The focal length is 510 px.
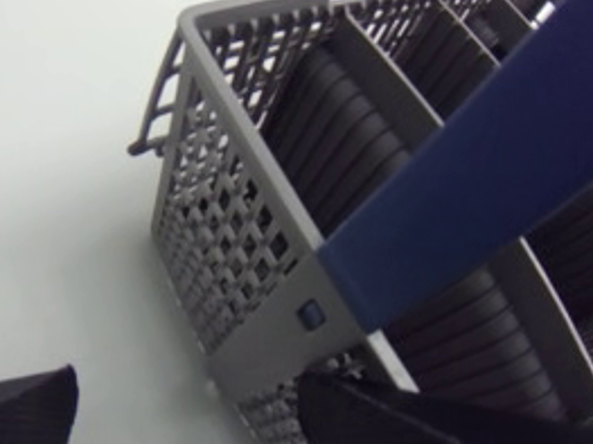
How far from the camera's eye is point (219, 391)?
0.624 ft

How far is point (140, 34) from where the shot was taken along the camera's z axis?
0.26 metres

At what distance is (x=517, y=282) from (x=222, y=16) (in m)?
0.11

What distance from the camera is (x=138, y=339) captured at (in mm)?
189

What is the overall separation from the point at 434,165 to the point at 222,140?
0.192ft

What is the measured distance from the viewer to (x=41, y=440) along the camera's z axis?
7.8cm

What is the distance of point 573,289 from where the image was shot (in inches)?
8.44

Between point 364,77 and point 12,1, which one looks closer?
point 364,77

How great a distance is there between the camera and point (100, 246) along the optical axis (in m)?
0.20

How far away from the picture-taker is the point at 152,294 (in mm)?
199

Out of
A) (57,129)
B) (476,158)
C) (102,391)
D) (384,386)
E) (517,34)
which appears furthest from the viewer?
(57,129)

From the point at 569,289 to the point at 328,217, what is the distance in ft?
0.44

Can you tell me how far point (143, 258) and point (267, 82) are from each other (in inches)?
3.77

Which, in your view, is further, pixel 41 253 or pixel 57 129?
pixel 57 129

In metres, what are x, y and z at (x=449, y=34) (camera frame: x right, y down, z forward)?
(0.059, -0.069, 0.176)

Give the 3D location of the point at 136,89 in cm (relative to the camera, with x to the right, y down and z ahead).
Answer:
(-7.9, -6.8, 24.3)

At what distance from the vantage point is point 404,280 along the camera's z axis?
0.08 m

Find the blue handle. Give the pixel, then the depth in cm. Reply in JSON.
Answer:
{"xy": [549, 91], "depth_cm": 5.5}
